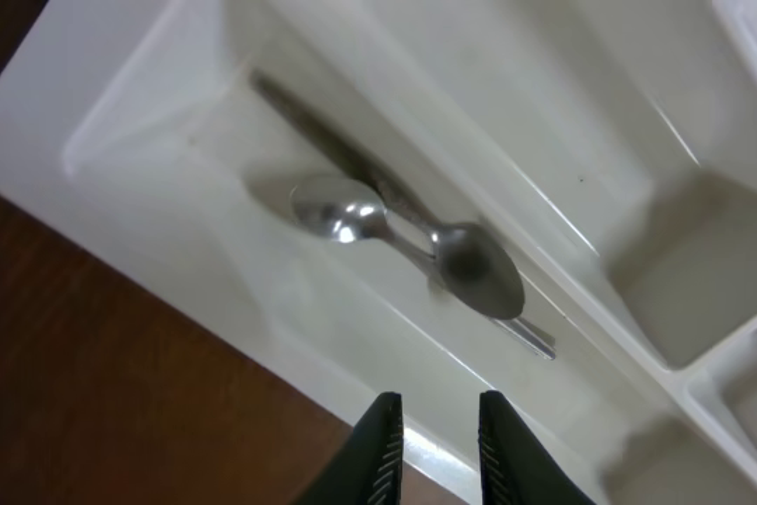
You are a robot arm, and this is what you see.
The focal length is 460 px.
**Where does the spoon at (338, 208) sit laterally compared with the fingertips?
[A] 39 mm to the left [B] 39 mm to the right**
A

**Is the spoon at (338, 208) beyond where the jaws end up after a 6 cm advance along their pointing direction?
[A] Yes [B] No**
A

